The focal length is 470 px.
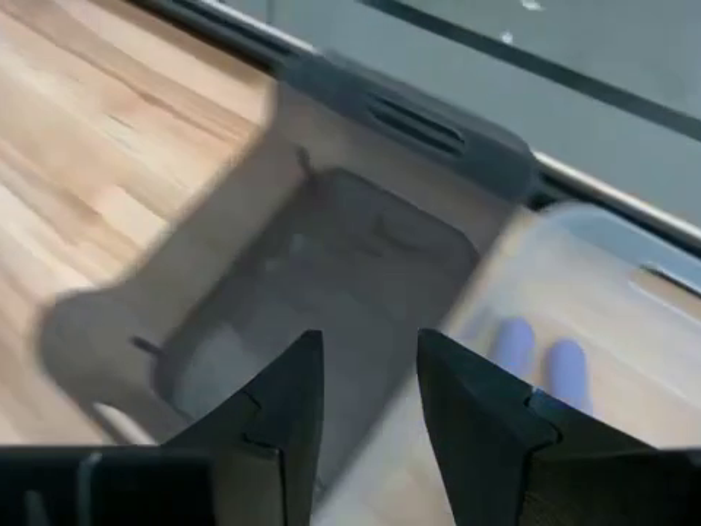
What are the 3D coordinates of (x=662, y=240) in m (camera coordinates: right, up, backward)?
(0.170, 0.012, -0.264)

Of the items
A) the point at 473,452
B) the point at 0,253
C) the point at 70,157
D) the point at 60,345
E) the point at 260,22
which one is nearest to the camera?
the point at 473,452

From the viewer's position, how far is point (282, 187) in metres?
0.294

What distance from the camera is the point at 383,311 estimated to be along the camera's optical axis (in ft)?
0.858

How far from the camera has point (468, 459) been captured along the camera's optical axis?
0.260 feet

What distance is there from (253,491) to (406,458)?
8.04 inches

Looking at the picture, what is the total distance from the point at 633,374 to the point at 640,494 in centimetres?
22.9

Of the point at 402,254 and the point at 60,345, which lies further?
the point at 402,254

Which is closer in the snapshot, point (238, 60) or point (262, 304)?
point (262, 304)

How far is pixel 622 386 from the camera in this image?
237mm

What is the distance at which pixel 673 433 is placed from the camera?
0.226 metres

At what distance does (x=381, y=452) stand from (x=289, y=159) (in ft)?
0.558

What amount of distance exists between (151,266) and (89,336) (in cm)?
8.2

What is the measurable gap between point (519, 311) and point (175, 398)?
0.620 ft

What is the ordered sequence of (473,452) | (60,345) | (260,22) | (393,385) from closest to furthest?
1. (473,452)
2. (60,345)
3. (393,385)
4. (260,22)

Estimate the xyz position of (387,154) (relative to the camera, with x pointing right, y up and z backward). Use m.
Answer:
(0.023, 0.067, -0.294)

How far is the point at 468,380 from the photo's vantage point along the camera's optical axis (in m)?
0.080

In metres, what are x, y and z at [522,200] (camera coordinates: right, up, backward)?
(0.075, 0.027, -0.209)

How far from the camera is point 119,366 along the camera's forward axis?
0.254 meters

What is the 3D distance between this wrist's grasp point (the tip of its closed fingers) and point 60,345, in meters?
0.149

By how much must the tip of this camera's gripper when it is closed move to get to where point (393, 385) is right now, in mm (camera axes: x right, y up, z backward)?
(15, -43, -134)

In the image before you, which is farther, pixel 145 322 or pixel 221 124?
pixel 221 124

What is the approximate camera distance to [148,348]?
26.1 cm

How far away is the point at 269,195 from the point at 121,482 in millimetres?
264

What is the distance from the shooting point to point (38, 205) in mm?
312

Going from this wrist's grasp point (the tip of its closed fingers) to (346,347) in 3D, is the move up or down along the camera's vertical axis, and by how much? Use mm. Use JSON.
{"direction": "down", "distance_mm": 26}

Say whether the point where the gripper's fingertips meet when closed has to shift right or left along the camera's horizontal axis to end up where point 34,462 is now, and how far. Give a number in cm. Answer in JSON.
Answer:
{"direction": "left", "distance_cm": 3.0}
